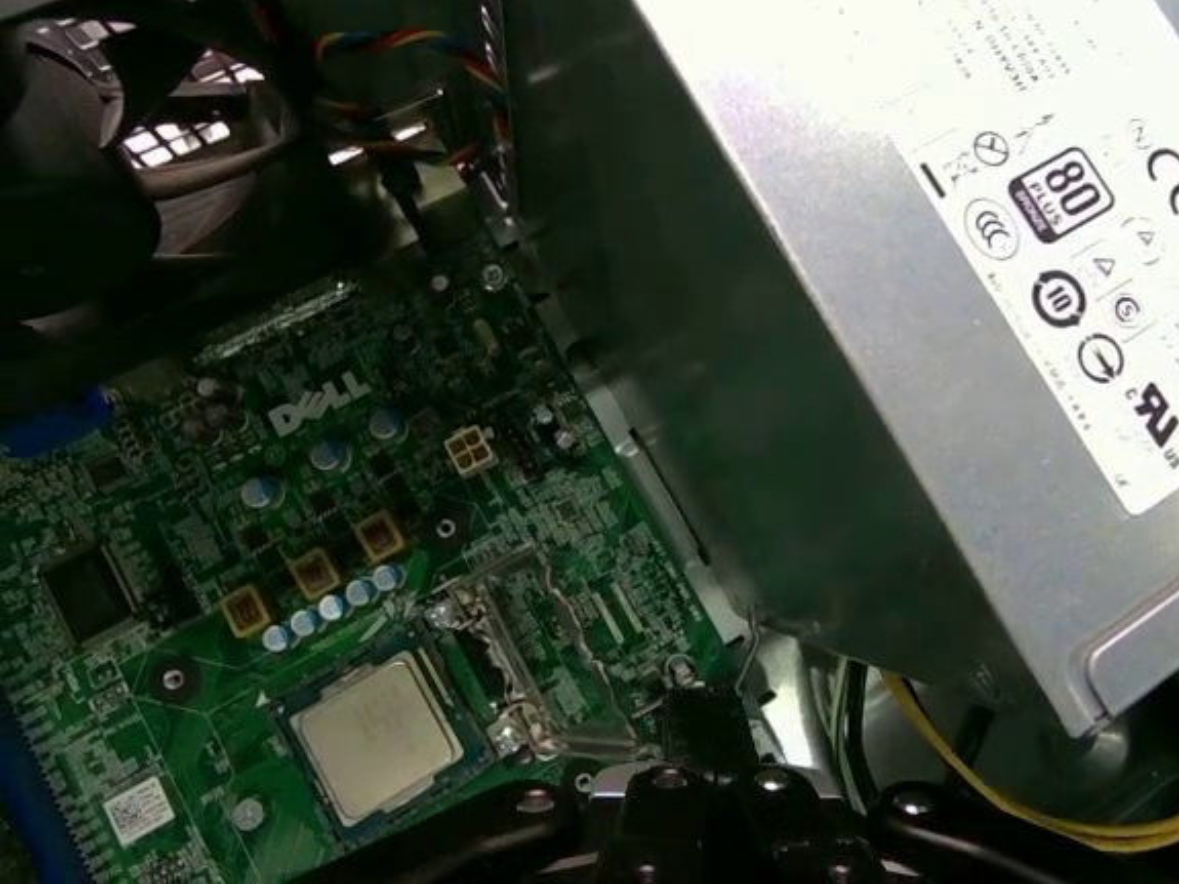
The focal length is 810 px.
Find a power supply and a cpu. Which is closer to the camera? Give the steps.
Power supply: at (923, 249), depth ≈ 9.2 cm
Cpu: at (374, 733), depth ≈ 19.9 cm
Comparison: 9.2 < 19.9
Answer: power supply
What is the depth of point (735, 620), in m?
0.23
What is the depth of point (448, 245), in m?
0.22
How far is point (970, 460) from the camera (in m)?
0.09
